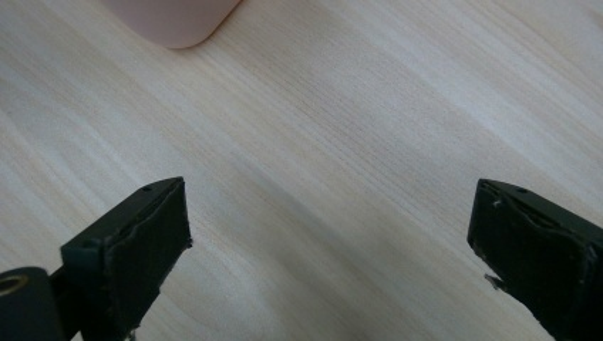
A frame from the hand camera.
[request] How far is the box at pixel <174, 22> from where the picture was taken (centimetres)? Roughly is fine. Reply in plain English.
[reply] From the viewpoint of this photo, the box at pixel <174, 22> is 13 cm away.
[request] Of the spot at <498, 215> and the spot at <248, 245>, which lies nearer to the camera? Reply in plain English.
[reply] Of the spot at <498, 215> and the spot at <248, 245>, the shallower in depth is the spot at <498, 215>.
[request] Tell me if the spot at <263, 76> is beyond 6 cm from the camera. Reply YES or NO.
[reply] YES
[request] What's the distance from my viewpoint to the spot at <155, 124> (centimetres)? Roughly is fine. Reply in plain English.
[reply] From the lens, the spot at <155, 124> is about 14 cm away.
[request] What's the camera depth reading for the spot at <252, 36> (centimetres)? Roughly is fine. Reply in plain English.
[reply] The depth of the spot at <252, 36> is 14 cm.
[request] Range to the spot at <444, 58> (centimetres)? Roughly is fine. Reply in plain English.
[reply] The spot at <444, 58> is at a depth of 14 cm.
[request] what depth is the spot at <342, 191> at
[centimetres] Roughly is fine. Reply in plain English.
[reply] The estimated depth of the spot at <342, 191> from the camera is 13 cm.
